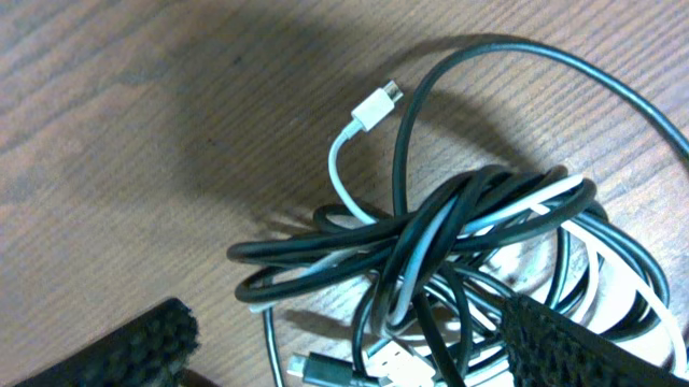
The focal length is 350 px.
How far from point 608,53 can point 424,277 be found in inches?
5.15

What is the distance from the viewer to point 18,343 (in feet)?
0.576

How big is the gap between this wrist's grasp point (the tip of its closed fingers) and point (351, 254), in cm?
1.7

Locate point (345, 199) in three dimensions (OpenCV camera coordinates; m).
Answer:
(-0.001, 0.002, 0.152)

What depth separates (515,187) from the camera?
0.096 metres

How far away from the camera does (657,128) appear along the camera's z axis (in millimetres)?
148

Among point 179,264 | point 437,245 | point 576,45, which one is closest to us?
point 437,245

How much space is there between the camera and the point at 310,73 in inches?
5.92

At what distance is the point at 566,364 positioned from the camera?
7.0 cm

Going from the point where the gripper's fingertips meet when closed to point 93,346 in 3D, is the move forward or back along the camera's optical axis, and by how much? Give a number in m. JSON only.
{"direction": "back", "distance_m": 0.030}

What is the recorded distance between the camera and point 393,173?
15.3cm

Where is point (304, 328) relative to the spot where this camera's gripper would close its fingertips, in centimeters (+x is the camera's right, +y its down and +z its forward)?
(-2.0, 3.1, 7.2)

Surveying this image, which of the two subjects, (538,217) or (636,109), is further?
(636,109)

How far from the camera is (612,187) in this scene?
0.498 ft

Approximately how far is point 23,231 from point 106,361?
150 millimetres

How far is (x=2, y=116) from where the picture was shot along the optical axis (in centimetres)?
15.9

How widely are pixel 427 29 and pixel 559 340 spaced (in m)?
0.124

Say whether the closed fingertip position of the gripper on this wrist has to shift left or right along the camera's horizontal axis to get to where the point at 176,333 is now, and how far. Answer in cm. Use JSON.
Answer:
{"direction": "left", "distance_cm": 4.4}

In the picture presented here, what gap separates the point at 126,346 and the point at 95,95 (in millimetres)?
132

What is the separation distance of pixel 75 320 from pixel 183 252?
69 mm

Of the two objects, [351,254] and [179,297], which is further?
[179,297]

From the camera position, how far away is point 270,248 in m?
0.105

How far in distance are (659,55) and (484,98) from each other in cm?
7.2

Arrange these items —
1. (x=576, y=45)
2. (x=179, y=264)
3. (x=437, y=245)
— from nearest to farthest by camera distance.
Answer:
(x=437, y=245), (x=576, y=45), (x=179, y=264)

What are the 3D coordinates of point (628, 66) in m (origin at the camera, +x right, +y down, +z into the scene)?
(0.117, -0.053, 0.144)

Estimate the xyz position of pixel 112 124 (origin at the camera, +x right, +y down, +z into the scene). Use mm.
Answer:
(-107, -32, 157)

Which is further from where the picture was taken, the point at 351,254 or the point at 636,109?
the point at 636,109
